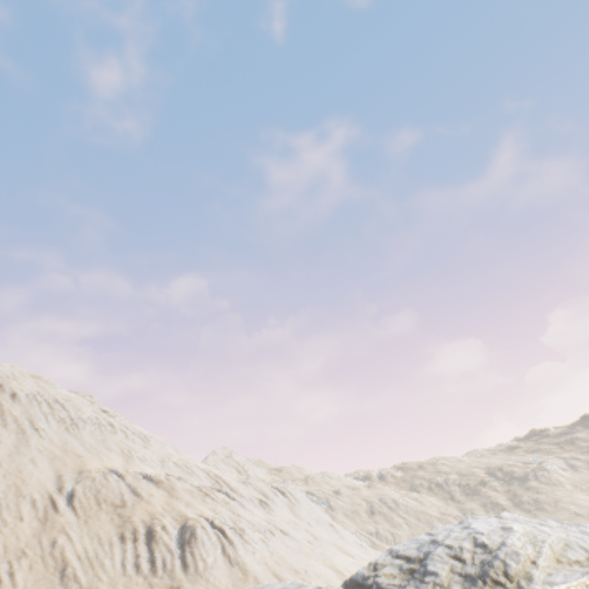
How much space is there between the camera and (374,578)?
28.6 metres

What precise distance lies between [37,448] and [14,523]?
17.8m

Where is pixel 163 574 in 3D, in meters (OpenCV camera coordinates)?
(-11.30, 25.50, 48.55)

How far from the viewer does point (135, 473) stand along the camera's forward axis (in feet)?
227

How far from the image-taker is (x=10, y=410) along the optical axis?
78755 mm

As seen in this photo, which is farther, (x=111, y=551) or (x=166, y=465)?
(x=166, y=465)

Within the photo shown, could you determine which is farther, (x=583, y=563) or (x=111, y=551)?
(x=111, y=551)

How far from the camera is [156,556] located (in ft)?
166

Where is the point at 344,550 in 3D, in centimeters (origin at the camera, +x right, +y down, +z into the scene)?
(788, 3842, 7639)

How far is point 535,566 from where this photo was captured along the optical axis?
1013 inches

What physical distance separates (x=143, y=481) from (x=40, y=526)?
13.5 meters

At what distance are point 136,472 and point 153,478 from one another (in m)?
4.68

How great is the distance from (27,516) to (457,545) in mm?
45451

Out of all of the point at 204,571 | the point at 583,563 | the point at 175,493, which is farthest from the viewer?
the point at 175,493

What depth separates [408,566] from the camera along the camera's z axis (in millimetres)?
29367

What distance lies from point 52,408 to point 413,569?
69546 millimetres

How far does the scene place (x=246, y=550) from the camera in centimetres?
5393

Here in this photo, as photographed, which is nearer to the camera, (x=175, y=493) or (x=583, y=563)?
(x=583, y=563)

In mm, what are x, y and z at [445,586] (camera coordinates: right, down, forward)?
(7976, 15358, 25816)

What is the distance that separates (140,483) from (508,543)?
4976cm

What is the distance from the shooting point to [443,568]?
27164 mm

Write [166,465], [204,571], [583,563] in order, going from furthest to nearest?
[166,465] → [204,571] → [583,563]

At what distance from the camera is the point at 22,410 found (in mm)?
80593
